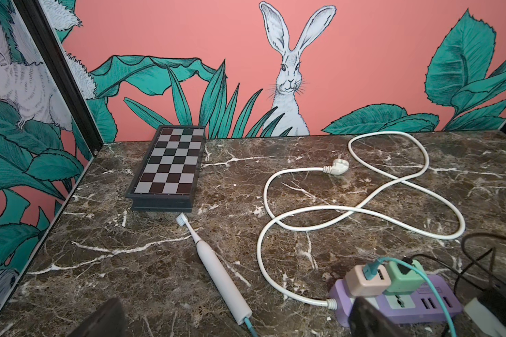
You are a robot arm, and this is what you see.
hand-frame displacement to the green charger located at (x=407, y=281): 21.6 cm right / 14.7 cm down / 13.9 cm forward
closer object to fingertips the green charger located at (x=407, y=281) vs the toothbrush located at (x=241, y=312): toothbrush
